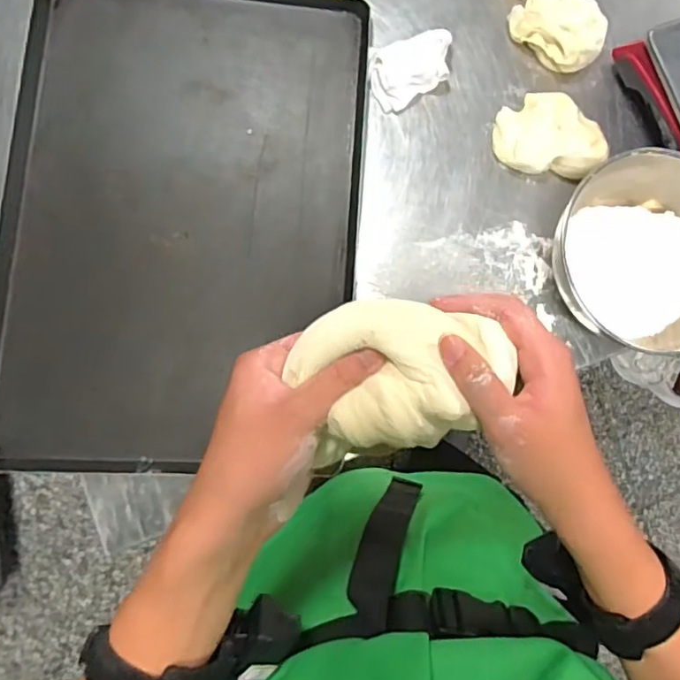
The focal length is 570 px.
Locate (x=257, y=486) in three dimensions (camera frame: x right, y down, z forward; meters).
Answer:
(-0.038, 0.075, 0.318)

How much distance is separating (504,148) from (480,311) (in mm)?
428

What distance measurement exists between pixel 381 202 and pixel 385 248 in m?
0.056

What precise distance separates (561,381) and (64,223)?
0.613m

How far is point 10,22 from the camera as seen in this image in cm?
72.5

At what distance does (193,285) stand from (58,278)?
143mm

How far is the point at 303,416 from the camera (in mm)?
325

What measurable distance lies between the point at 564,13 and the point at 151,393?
684mm

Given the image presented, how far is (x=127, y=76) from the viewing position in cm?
72.2

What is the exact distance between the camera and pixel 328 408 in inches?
12.96

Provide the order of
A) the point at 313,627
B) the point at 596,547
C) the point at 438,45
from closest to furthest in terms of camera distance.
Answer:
the point at 596,547 < the point at 313,627 < the point at 438,45

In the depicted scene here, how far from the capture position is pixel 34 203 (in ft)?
2.332

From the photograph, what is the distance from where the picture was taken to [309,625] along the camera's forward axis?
16.01 inches

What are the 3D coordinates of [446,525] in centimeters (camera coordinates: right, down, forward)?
(9.5, 15.3, 47.9)

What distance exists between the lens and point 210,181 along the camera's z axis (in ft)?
2.338

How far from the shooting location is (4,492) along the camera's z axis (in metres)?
1.421

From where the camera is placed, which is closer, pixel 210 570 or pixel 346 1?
pixel 210 570

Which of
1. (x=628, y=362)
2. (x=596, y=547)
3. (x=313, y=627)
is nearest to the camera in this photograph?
(x=596, y=547)

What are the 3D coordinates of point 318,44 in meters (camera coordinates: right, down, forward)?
(-0.020, -0.380, 0.714)

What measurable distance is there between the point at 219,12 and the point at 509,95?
384 mm

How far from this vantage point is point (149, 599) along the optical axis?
324mm

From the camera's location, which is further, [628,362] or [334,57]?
[628,362]

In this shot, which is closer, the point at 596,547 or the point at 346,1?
the point at 596,547
